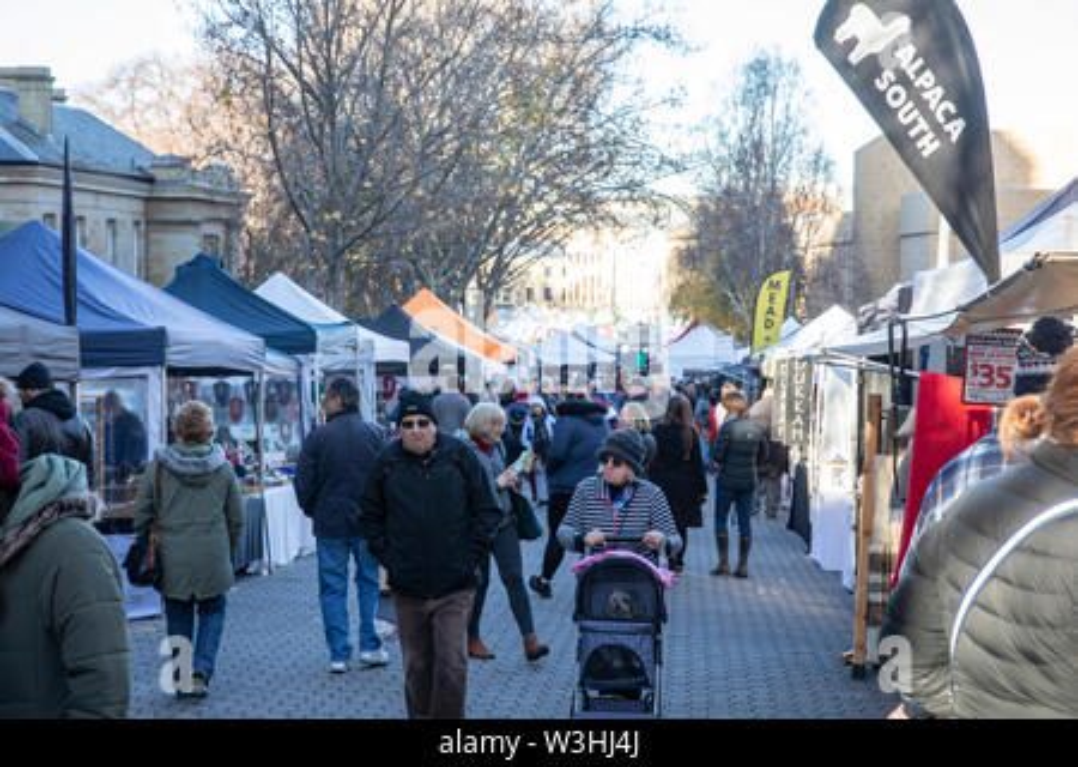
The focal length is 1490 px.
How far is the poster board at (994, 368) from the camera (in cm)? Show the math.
Edge pixels: (994, 330), (994, 406)
Physical span ≈ 37.3 cm
Span in the image = 406 - 330 = 76 px
Distance from the camera = focal length · physical span / span in the image = 1490 · 37.3 / 76 = 731.3 cm
